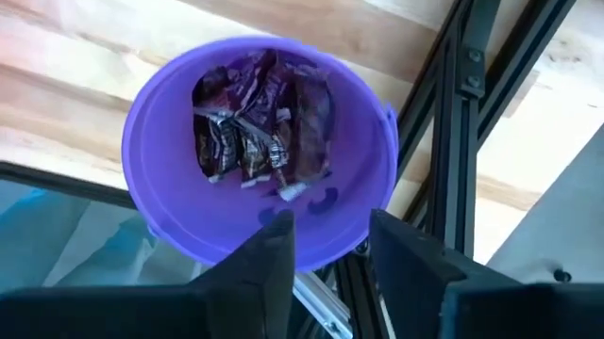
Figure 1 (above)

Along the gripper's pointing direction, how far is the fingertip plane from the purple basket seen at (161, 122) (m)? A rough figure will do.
0.08 metres

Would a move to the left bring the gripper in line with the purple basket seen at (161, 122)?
yep

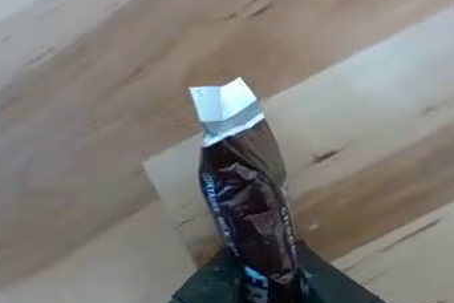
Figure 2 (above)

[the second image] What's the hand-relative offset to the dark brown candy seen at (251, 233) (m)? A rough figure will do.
0.01 metres to the left, 0.02 metres up, 0.02 metres back

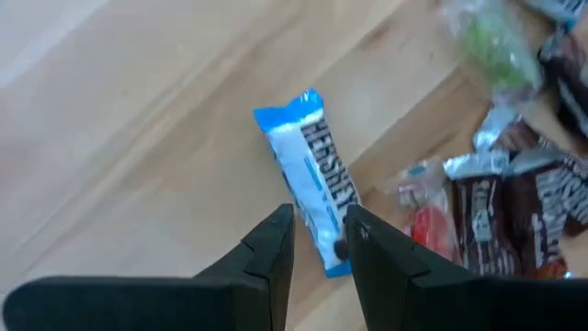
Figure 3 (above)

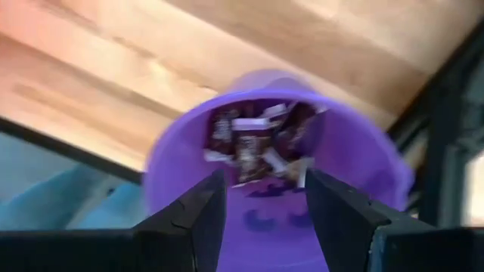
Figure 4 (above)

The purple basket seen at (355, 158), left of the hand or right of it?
right

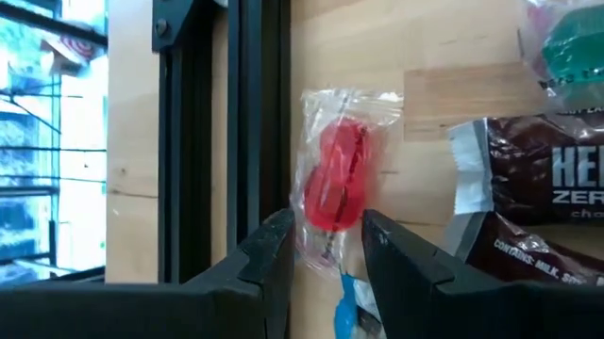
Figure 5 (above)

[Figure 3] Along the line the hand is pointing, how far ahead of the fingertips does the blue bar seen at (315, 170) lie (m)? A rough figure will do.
0.03 metres

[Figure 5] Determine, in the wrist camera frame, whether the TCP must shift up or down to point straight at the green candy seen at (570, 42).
up

